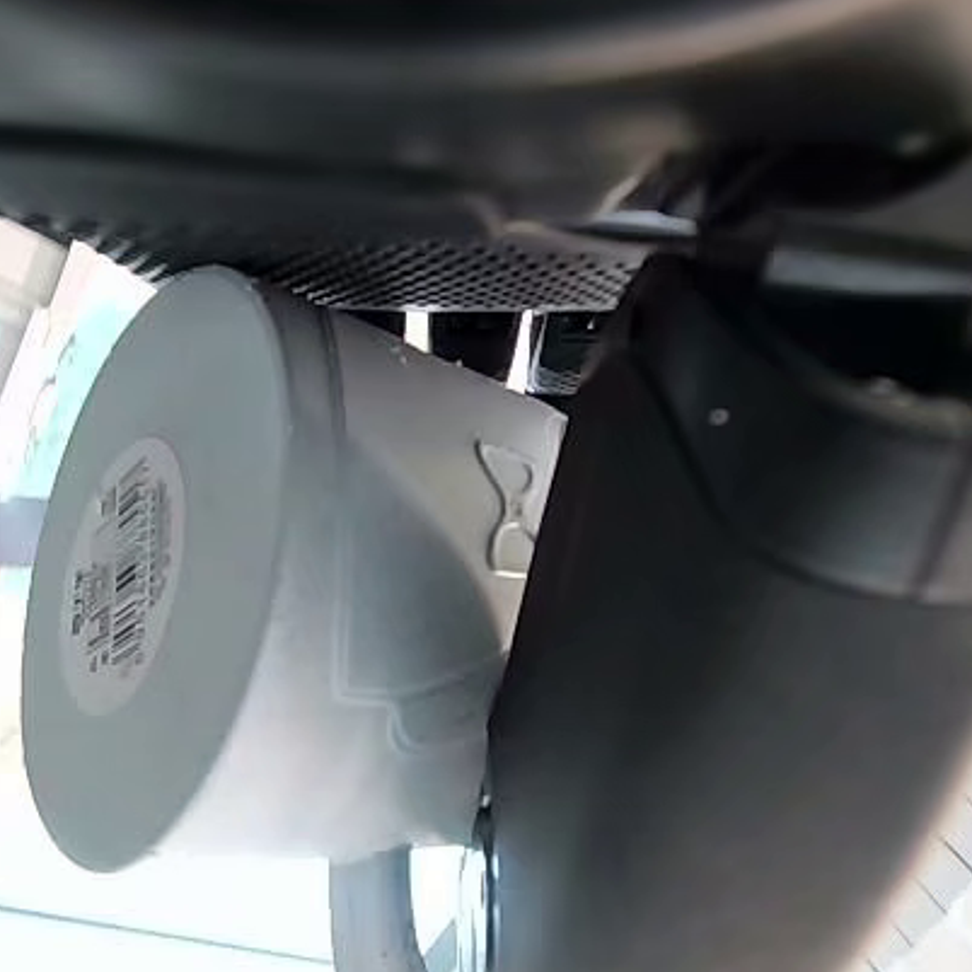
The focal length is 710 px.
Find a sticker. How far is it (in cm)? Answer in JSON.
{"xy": [126, 557], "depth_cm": 8.1}
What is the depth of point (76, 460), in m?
0.094
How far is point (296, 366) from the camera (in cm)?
7.0
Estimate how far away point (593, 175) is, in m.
0.052
